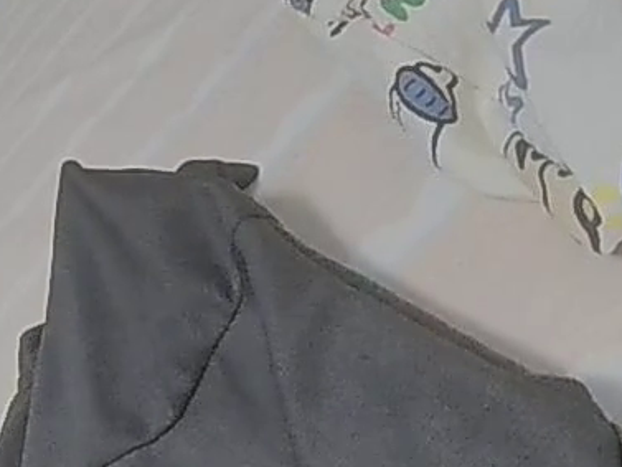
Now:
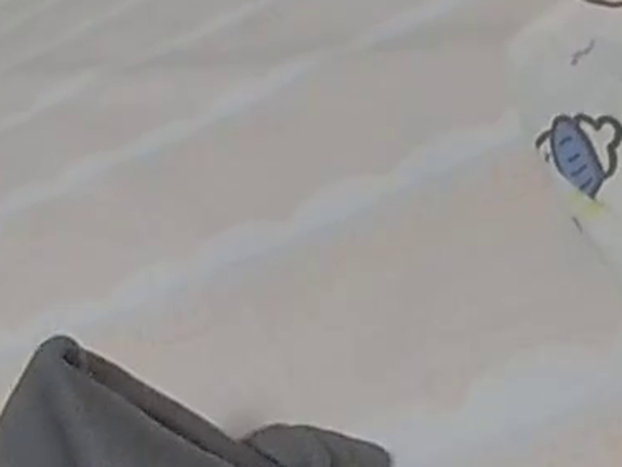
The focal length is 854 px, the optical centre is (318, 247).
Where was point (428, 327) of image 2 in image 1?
[258, 114]
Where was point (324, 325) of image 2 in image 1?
[215, 139]
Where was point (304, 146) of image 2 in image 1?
[193, 59]
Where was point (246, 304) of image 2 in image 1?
[179, 150]
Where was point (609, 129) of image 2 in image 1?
out of view
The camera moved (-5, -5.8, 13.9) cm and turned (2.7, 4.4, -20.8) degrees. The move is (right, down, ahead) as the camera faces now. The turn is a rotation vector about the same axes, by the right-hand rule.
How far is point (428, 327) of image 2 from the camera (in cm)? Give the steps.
In image 1: (258, 114)
Lens distortion: small
Corrected for the turn = (258, 114) rotated by (-2.7, -4.4, 20.8) degrees = (238, 129)
Parallax in y = 129 - 327 = -198 px
Pixels from centre = 129 - 247 = -118 px
Depth = (focal length * move down - pixels from centre * move ahead) / parallax = (854 * (-5.8) - (-118) * 13.9) / (-198) = (-4953.2 - (-1640.2)) / (-198) = -3313 / (-198) = 16.7 cm
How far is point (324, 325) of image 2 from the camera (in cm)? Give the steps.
In image 1: (215, 139)
Lens distortion: small
Corrected for the turn = (215, 139) rotated by (-2.7, -4.4, 20.8) degrees = (188, 136)
Parallax in y = 136 - 325 = -189 px
Pixels from centre = 136 - 247 = -111 px
Depth = (focal length * move down - pixels from centre * move ahead) / parallax = (854 * (-5.8) - (-111) * 13.9) / (-189) = (-4953.2 - (-1542.9)) / (-189) = -3410.3 / (-189) = 18.0 cm
